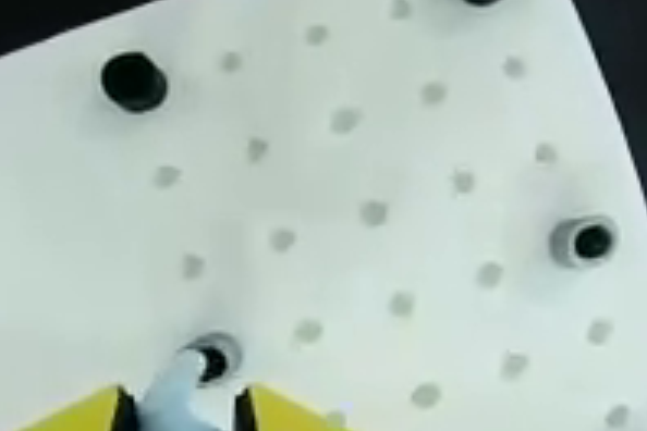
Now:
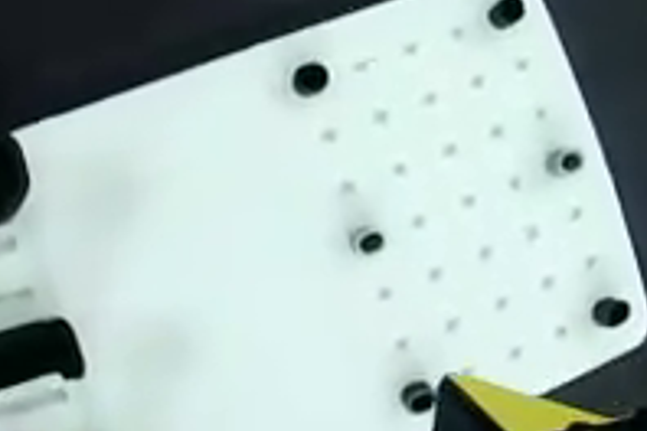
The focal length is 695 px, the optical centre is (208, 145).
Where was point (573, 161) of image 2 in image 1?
[598, 240]
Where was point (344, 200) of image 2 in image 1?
[185, 286]
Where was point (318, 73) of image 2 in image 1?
[146, 71]
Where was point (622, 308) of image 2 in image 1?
out of view
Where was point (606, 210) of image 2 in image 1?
out of view
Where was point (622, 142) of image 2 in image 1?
out of view
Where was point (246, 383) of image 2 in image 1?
out of view
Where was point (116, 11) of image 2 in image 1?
out of view
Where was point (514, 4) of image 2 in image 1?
out of view
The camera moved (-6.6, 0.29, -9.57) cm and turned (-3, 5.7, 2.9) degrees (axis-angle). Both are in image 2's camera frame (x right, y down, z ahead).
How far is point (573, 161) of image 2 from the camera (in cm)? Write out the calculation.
Match in image 1: (598, 240)
Lens distortion: too large to triangulate
Estimated depth: about 22.6 cm
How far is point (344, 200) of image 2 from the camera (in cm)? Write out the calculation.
Match in image 1: (185, 286)
Lens distortion: small
Without the rotation = (185, 286) rotated by (3, -5.7, -2.9) degrees = (122, 252)
Disparity in x = 122 - 344 = -222 px
Pixels from centre = 122 - 208 = -86 px
Depth = (focal length * move right - pixels from centre * move ahead) / disparity = (695 * (-6.6) - (-86) * (-9.57)) / (-222) = (-4587 - 823.02) / (-222) = -5410.02 / (-222) = 24.4 cm
